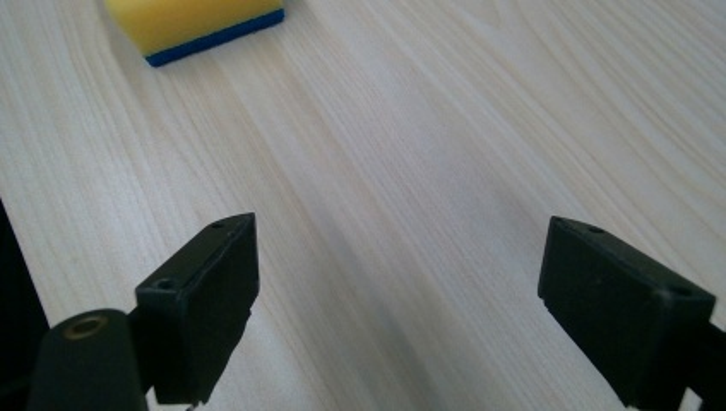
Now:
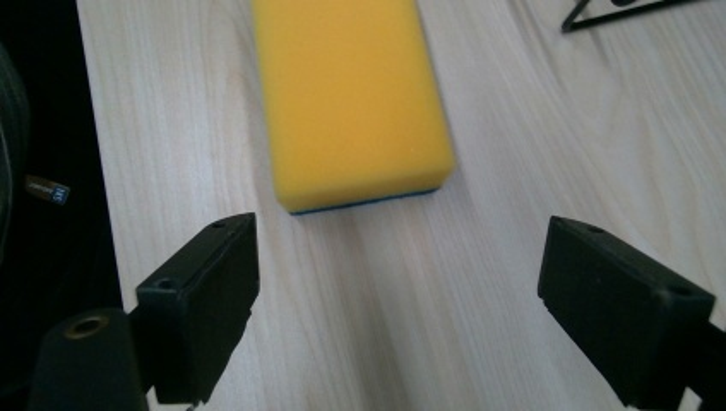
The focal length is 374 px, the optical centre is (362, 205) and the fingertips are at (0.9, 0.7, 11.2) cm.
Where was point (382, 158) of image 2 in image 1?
out of view
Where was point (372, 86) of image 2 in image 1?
out of view
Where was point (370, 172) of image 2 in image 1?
out of view
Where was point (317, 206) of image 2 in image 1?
[170, 45]
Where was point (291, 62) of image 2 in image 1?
out of view
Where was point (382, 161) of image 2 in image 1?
out of view
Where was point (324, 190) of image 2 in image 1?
[167, 16]
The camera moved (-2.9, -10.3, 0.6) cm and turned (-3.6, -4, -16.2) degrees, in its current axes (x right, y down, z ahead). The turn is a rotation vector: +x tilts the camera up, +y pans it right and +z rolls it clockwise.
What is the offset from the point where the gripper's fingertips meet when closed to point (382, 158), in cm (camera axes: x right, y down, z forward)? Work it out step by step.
Same point in image 1: out of view, so can't triangulate
Estimated depth ~ 14.3 cm
Right of the camera = (x - centre x) * depth / focal length = (382 - 362) * 14.3 / 374 = 0.8 cm
Down from the camera = (y - centre y) * depth / focal length = (158 - 205) * 14.3 / 374 = -1.8 cm
From the fingertips = (right, down, depth) - fingertips = (0.8, -1.8, 14.3) - (0.9, 0.7, 11.2) = (-0.1, -2.5, 3.1) cm
Between the fingers? no
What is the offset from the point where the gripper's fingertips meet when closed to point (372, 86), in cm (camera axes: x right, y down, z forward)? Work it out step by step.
Same point in image 1: out of view, so can't triangulate
Estimated depth ~ 14.9 cm
Right of the camera = (x - centre x) * depth / focal length = (372 - 362) * 14.9 / 374 = 0.4 cm
Down from the camera = (y - centre y) * depth / focal length = (86 - 205) * 14.9 / 374 = -4.7 cm
From the fingertips = (right, down, depth) - fingertips = (0.4, -4.7, 14.9) - (0.9, 0.7, 11.2) = (-0.5, -5.4, 3.7) cm
Between the fingers? no
